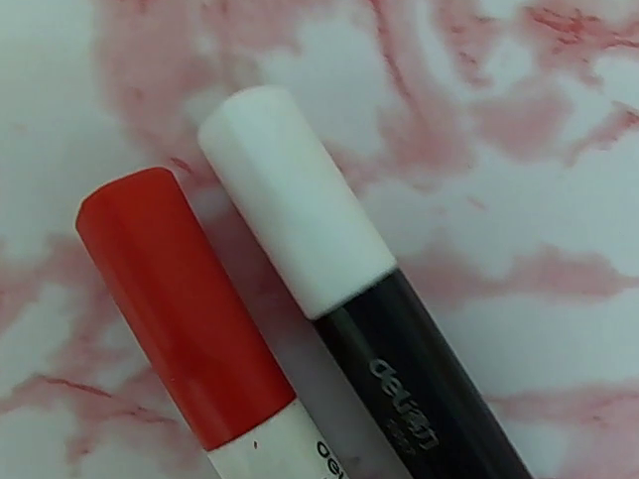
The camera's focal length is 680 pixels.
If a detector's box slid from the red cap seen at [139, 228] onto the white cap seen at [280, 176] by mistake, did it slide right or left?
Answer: right
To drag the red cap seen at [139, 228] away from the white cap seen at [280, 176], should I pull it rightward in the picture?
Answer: no
